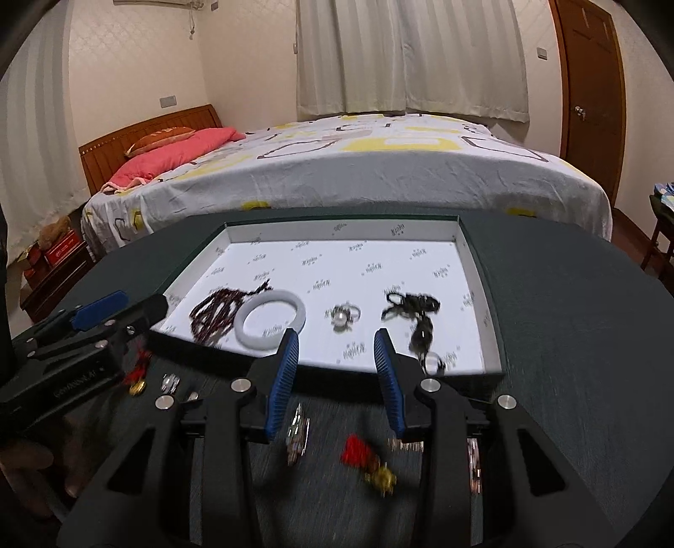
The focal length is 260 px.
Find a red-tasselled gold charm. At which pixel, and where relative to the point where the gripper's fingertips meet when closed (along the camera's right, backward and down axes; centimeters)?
[370,461], offset (1.9, 0.8, 7.3)

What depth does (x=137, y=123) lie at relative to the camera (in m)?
1.149

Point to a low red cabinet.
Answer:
[55,269]

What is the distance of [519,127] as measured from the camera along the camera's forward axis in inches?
50.84

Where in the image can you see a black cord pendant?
(415, 314)

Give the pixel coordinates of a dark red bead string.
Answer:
(215, 310)

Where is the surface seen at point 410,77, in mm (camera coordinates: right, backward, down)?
(495, -1320, -1296)

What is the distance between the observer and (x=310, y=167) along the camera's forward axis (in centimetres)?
50.6

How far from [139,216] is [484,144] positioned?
109.3 cm

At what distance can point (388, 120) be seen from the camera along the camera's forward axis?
118.6 centimetres

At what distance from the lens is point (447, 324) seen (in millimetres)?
203

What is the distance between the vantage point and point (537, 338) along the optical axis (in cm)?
17.4

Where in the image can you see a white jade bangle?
(269, 318)

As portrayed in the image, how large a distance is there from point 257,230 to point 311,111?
1689 mm

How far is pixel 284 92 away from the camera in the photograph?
5.354 ft

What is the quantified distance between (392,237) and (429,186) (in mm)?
204

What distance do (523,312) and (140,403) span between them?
1.219ft

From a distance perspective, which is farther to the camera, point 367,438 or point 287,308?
point 287,308

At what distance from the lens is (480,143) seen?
53.2cm

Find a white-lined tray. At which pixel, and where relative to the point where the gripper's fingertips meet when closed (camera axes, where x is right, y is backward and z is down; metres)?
[488,303], offset (0.118, -0.050, -0.012)

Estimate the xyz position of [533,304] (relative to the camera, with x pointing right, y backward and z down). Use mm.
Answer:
(200, -208, 33)

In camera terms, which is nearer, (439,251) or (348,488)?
(348,488)

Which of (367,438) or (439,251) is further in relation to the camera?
(439,251)
